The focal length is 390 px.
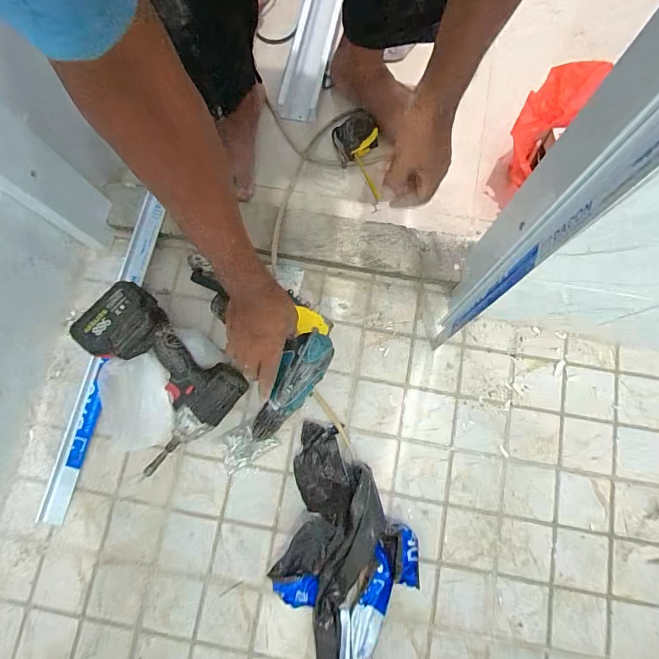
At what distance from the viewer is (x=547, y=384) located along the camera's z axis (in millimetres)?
636

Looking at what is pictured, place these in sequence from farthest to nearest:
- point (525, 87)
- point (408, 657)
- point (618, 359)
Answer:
point (525, 87) → point (618, 359) → point (408, 657)

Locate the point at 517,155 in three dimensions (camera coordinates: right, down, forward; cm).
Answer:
(31.5, -29.2, 65.4)

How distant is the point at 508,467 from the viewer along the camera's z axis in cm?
60.7

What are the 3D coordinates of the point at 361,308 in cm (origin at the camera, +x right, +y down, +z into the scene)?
(5.5, -3.6, 66.4)

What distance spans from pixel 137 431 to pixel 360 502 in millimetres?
343

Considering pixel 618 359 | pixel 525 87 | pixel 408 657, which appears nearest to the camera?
pixel 408 657

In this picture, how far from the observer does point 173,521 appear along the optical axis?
593 millimetres

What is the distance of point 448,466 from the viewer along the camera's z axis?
609 mm

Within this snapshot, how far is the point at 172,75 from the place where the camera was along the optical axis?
1.105 ft

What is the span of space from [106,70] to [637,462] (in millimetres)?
828

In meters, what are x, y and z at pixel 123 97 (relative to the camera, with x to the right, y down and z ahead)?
(-0.170, -0.191, 0.321)

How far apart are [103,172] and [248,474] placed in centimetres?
56.5

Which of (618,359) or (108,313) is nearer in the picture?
(108,313)

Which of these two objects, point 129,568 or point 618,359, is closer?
point 129,568

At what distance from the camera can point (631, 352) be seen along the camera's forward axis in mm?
641

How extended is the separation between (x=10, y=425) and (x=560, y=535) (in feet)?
2.815

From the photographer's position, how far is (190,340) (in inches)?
24.71

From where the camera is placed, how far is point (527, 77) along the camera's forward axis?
79.8 centimetres

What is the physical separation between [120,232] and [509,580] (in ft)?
2.771

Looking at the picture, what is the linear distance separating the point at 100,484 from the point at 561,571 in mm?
709

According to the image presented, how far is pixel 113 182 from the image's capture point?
681mm
